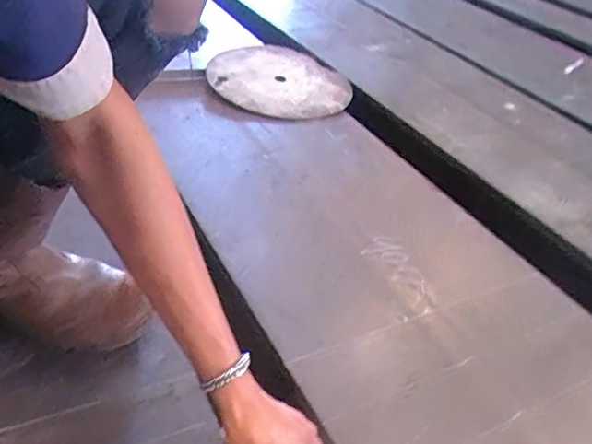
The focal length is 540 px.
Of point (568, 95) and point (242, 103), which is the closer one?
point (242, 103)

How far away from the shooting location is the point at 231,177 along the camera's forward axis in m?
0.930

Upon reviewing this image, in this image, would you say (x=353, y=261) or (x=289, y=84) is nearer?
(x=353, y=261)

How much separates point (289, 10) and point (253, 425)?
1906 mm

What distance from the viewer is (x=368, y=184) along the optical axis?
0.940 meters

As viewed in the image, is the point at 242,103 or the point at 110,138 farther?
the point at 242,103

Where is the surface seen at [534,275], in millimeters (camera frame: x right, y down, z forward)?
(348, 79, 790)

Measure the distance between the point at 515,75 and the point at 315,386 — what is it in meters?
1.251

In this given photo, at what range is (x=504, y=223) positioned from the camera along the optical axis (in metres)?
0.963

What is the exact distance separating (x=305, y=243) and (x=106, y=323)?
307mm

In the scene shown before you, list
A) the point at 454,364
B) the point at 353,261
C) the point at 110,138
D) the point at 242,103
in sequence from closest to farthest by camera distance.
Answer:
the point at 110,138
the point at 454,364
the point at 353,261
the point at 242,103

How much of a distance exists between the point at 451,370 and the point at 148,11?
19.24 inches

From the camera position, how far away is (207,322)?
1.430 ft

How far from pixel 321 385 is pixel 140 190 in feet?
1.003

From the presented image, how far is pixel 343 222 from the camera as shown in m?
0.839

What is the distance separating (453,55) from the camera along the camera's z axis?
1.709m

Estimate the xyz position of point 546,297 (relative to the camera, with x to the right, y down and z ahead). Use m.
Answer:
(0.353, 0.107, 0.763)

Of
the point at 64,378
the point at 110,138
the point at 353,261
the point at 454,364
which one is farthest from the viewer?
the point at 353,261

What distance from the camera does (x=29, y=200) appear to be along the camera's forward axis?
528 mm

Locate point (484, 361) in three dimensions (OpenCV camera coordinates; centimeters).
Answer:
(22.6, 16.7, 64.7)

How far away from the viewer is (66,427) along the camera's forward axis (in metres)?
0.510

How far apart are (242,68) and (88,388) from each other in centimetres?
87.2

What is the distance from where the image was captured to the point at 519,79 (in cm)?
145.9
